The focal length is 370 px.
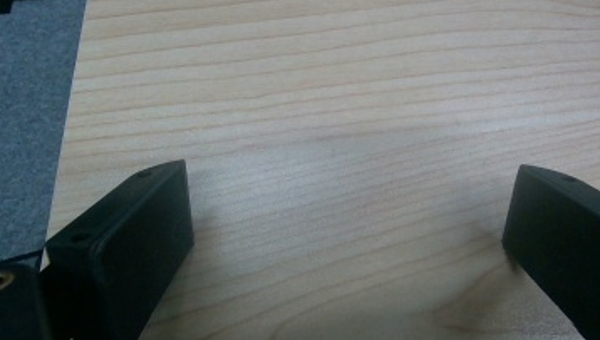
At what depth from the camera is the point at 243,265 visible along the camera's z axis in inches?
4.05

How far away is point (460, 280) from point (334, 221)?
1.52 inches

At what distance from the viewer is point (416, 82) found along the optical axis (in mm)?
126

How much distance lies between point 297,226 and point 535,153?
0.080 m

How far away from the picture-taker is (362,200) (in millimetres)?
109

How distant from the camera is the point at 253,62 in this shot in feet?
0.430

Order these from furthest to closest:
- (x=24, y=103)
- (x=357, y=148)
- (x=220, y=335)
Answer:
(x=24, y=103)
(x=357, y=148)
(x=220, y=335)

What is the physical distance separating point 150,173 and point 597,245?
91mm

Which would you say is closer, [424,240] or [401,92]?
[424,240]

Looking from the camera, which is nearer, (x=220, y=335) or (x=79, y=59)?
(x=220, y=335)

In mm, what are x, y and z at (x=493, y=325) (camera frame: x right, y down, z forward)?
(52, 42, 94)

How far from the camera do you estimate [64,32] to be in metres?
1.039

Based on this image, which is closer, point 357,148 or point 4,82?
point 357,148

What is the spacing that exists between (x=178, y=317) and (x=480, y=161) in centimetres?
10.0

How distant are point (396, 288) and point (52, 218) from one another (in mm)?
102

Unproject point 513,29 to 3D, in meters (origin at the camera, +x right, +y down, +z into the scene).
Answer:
(0.081, -0.054, 0.134)

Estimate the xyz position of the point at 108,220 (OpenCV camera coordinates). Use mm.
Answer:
(-33, 9, 65)

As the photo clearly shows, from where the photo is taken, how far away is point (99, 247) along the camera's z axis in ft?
0.194

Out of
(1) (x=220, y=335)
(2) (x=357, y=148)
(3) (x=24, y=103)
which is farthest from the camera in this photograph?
(3) (x=24, y=103)

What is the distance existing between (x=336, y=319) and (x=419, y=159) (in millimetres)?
54

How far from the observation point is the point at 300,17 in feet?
0.457

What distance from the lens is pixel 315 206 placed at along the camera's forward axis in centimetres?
10.9

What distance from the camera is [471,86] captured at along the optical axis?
0.124 metres
